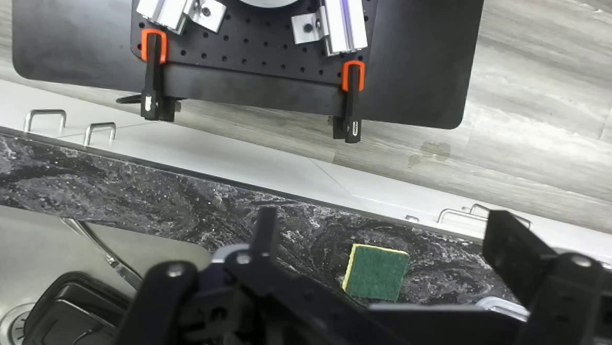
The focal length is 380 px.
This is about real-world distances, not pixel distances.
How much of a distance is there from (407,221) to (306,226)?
15.4 cm

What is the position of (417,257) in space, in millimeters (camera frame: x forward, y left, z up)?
(562, -165, -126)

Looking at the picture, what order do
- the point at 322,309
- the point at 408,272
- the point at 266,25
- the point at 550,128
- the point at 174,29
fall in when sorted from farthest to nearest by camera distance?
the point at 550,128, the point at 408,272, the point at 266,25, the point at 174,29, the point at 322,309

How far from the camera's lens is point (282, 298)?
0.294 feet

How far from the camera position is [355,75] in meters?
0.512

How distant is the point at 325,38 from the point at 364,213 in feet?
0.796

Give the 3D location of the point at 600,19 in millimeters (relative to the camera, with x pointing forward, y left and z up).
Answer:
(1410, -1099, 569)

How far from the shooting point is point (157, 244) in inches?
24.80

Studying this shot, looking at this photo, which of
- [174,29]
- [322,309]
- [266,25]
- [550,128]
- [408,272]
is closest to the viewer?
[322,309]

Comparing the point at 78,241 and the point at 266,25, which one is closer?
the point at 266,25

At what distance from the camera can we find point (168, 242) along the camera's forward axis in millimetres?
630

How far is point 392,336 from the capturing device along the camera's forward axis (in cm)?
7.4

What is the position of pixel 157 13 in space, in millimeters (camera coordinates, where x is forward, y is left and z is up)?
(453, 173, 186)

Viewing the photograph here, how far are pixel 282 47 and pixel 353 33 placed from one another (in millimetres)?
97

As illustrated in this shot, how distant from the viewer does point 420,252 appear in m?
0.562

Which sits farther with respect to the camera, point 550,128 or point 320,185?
point 550,128

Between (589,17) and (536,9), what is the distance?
0.218 meters

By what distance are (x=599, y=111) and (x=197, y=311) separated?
1827 mm

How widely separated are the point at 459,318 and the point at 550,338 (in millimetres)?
21

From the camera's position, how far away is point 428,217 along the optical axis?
0.610 meters

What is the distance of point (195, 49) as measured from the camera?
49.8 cm

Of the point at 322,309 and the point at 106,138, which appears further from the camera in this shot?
the point at 106,138

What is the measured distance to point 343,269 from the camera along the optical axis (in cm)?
54.5
